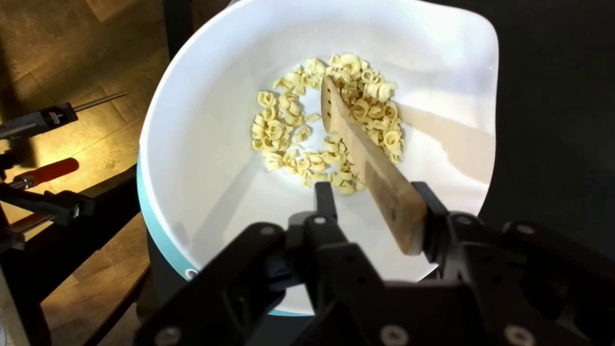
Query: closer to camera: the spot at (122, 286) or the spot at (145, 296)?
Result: the spot at (145, 296)
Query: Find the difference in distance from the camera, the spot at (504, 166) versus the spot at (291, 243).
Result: 312 mm
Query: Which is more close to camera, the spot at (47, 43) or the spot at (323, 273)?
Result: the spot at (323, 273)
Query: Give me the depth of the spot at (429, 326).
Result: 82 mm
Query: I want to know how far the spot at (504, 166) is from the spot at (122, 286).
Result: 1719 mm
